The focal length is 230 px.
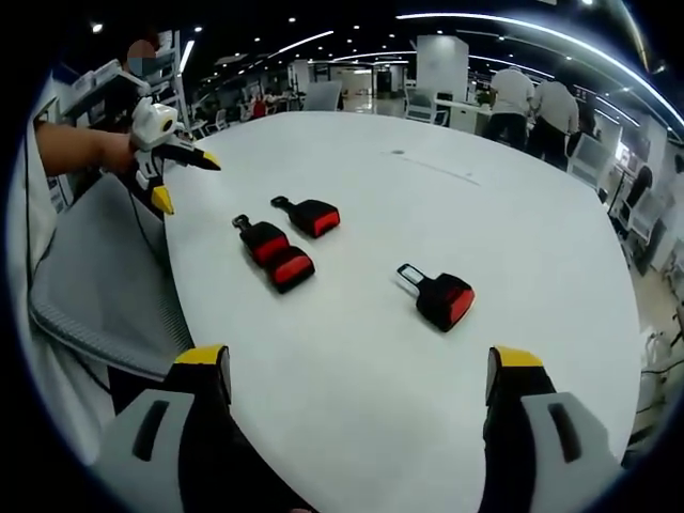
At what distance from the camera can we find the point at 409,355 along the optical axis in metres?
0.200

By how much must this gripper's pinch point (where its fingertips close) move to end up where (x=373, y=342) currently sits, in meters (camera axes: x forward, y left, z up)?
(0.088, -0.021, -0.024)

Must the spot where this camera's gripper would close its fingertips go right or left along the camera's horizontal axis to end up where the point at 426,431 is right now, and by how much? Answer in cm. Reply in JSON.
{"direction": "right", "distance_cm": 6.3}

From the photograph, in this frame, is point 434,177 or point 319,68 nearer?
point 434,177

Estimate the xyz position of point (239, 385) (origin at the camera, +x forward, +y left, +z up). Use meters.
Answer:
(0.175, 0.104, -0.125)

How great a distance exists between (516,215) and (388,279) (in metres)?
0.372

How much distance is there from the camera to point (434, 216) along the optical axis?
0.385 m

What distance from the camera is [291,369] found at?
0.629ft

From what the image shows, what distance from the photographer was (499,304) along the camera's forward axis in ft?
0.775

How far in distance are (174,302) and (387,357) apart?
29.4cm

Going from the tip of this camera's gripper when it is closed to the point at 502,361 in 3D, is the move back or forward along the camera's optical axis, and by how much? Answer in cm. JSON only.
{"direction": "back", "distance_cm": 5.0}

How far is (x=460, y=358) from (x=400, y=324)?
75 millimetres

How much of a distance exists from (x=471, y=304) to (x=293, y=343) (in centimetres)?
20.9

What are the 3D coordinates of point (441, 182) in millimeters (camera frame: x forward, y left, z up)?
(509, -233, 183)

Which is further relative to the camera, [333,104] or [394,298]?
[333,104]

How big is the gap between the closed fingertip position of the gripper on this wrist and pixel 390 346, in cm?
9.6

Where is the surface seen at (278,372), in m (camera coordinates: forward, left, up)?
(0.189, 0.066, -0.111)

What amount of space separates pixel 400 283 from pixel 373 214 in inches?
6.35

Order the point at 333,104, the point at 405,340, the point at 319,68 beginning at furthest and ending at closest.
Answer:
the point at 319,68
the point at 333,104
the point at 405,340

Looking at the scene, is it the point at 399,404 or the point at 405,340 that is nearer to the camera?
the point at 399,404

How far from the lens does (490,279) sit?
0.878 feet

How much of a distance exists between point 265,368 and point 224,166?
2.328 feet

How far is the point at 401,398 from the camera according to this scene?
0.168 meters

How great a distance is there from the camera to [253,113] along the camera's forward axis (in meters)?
3.916

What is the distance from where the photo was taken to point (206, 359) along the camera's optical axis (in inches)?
3.09

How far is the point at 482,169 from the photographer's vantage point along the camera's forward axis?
582 millimetres

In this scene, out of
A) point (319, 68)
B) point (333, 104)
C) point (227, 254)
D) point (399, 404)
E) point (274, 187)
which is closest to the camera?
point (399, 404)
